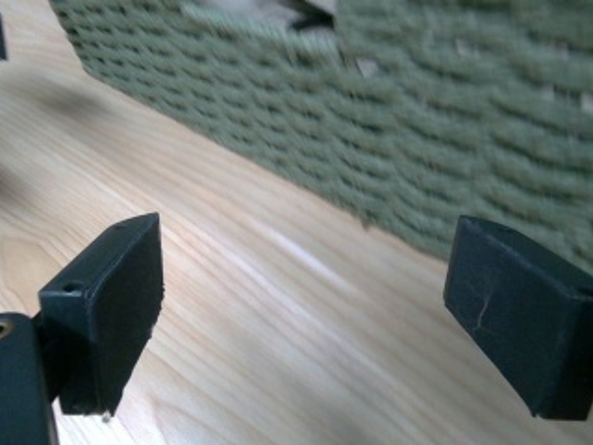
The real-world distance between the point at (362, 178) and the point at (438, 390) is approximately 2.9 inches.
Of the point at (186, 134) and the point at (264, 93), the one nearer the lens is the point at (264, 93).
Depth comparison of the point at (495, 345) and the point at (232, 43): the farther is the point at (232, 43).
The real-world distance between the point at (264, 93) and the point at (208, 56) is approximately 1.3 inches.
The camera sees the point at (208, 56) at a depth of 6.6 inches.
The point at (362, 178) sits 6.0 inches from the camera.
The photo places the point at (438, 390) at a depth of 5.1 inches.
